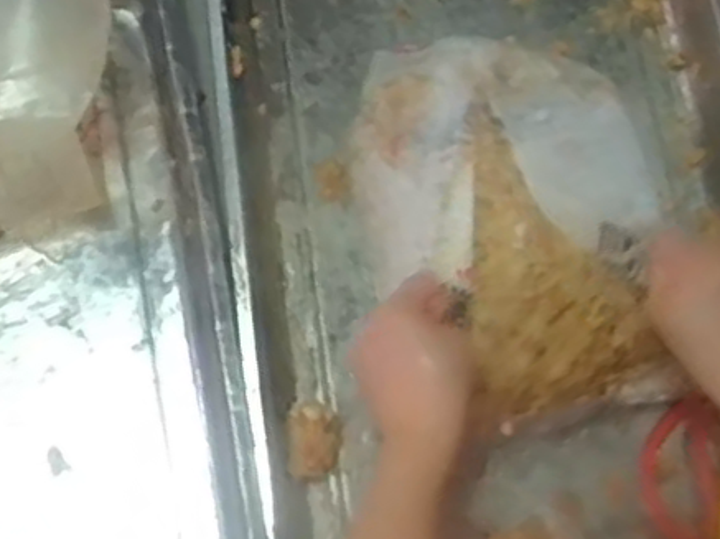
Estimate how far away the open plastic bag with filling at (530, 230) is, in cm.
67.1
